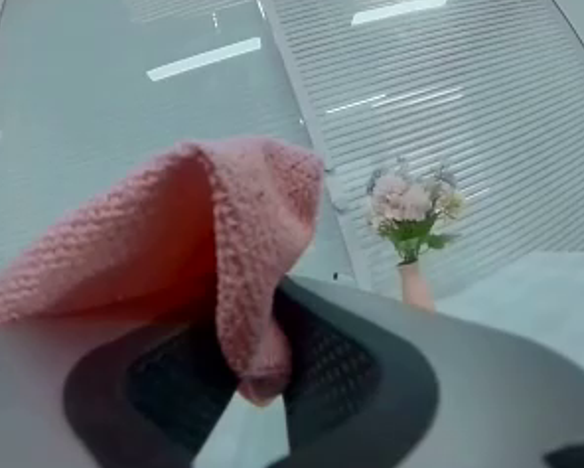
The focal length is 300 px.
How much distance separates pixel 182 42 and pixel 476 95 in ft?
2.832

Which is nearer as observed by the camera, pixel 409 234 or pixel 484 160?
pixel 409 234

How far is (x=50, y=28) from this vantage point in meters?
0.671

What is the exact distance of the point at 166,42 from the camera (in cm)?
68.9

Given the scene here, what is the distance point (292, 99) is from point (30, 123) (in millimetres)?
829

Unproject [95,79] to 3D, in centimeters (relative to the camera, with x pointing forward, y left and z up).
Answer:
(68.4, 59.1, 42.4)

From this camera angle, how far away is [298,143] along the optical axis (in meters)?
0.701

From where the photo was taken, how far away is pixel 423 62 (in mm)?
699

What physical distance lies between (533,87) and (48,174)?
4.812 ft

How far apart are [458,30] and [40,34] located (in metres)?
1.443

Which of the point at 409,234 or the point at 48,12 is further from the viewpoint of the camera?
the point at 48,12

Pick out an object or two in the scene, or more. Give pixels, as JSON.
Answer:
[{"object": "pink knitted cloth", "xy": [156, 237]}]

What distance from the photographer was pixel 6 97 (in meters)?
0.672

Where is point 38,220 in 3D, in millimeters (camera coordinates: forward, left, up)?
(687, 708, -12)

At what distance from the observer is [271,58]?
0.697m

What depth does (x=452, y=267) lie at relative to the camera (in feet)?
2.305

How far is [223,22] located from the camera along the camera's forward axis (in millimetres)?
693
